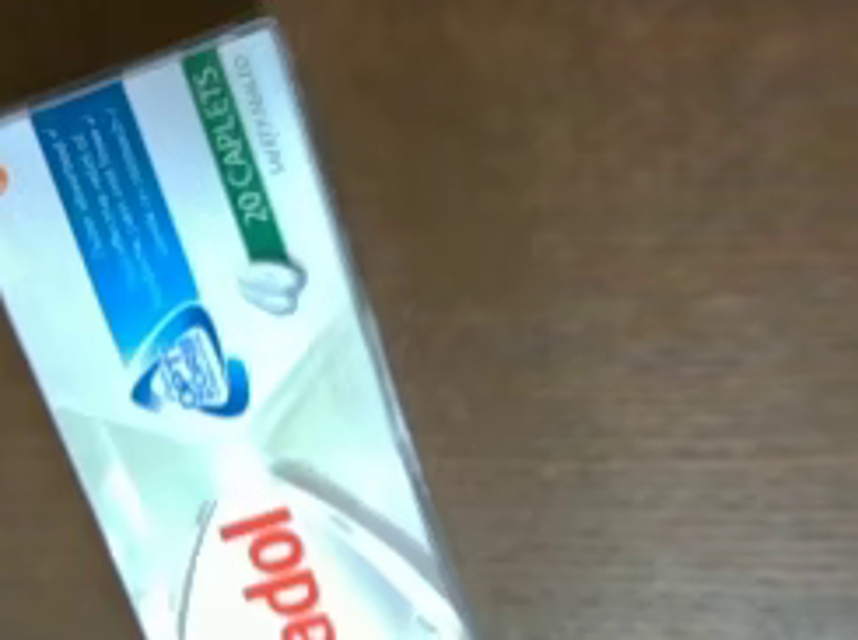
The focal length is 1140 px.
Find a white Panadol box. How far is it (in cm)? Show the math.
Location: (141, 190)
Edge pixels: (84, 487), (390, 387)
Span in pixels = √((390 − 84)² + (487 − 387)²) = 322 px
Actual span ≈ 5.0 cm
Distance = focal length × actual span / span in pixels = 1140 × 5.0 / 322 = 17.7 cm
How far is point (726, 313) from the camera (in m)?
0.193
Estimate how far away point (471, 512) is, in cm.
20.3
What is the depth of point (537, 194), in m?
0.188
